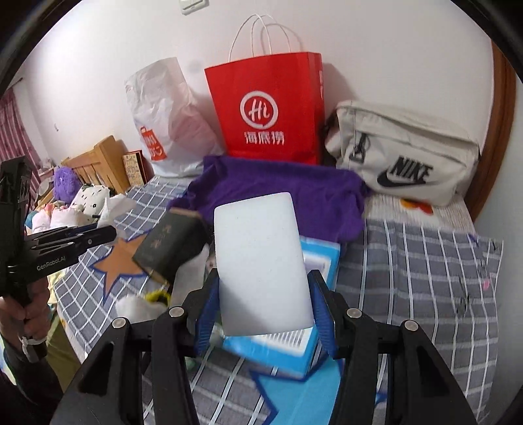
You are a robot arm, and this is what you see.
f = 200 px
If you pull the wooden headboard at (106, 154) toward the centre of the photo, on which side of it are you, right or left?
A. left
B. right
B
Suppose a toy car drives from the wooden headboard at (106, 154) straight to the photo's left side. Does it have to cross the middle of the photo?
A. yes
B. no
B
